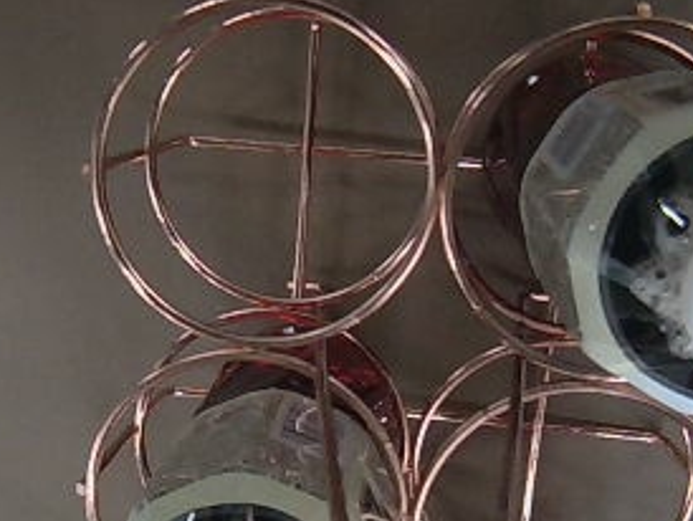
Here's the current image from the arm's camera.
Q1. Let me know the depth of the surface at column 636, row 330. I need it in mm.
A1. ~250 millimetres

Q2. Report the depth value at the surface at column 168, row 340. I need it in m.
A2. ~0.434 metres

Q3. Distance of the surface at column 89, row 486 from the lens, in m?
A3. ~0.439 metres

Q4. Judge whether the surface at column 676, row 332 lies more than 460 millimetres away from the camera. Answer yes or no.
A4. no

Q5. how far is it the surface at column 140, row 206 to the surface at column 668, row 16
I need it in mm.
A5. ~189 millimetres

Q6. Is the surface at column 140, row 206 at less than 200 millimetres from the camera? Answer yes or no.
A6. no

